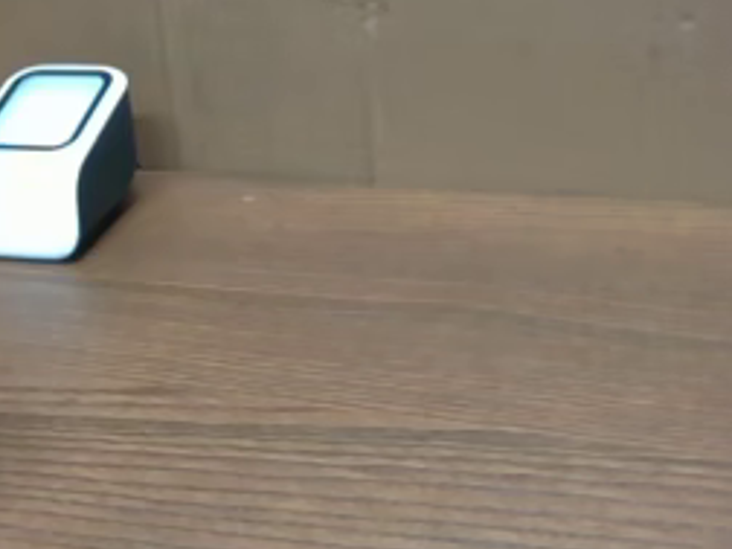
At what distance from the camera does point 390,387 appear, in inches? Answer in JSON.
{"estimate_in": 17.3}

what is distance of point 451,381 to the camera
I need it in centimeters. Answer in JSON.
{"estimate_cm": 44.1}

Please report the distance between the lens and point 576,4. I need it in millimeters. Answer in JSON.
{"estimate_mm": 567}

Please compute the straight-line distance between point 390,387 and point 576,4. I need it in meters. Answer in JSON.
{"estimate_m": 0.274}

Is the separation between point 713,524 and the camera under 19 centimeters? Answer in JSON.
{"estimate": false}

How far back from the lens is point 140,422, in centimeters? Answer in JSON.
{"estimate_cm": 42.2}

